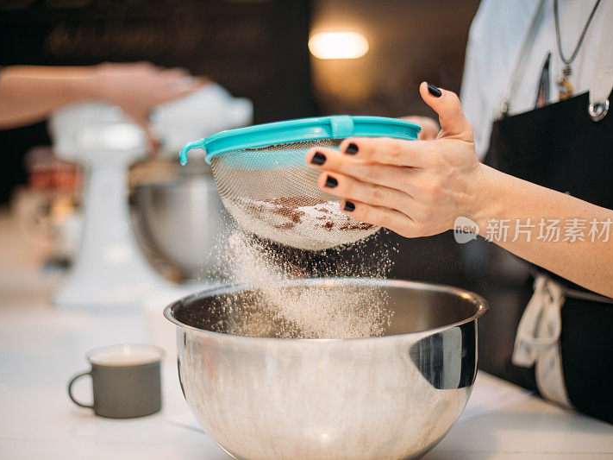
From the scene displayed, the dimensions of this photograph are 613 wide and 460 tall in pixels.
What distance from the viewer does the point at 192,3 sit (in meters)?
3.58

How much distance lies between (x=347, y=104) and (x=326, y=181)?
113 inches

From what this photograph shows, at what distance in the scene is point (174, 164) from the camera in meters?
1.68

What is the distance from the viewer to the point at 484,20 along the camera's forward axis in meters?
0.80

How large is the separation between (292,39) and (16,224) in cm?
185

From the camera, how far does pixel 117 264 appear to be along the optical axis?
123cm

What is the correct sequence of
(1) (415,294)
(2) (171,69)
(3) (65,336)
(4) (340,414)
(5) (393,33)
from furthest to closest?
(2) (171,69) > (5) (393,33) > (3) (65,336) > (1) (415,294) > (4) (340,414)

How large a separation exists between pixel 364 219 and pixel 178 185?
2.56 ft

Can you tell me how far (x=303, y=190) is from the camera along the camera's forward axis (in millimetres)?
546

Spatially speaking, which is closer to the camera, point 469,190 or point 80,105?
point 469,190

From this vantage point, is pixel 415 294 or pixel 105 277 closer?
pixel 415 294

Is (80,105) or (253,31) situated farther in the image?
(253,31)

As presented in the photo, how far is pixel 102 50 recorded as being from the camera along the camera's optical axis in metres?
3.64

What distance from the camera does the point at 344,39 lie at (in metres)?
2.39

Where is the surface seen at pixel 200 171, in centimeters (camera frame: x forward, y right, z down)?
(137, -24, -13)

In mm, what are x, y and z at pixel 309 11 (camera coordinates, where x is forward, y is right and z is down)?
(3536, 15, -1277)

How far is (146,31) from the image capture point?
11.9ft

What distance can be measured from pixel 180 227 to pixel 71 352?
368 millimetres

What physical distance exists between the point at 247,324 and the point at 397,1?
2544 millimetres

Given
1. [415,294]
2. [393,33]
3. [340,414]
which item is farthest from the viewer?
[393,33]

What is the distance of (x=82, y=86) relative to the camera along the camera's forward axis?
122cm

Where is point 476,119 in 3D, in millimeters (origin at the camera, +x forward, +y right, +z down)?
(865, 243, -158)

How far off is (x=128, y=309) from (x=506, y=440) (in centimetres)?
81
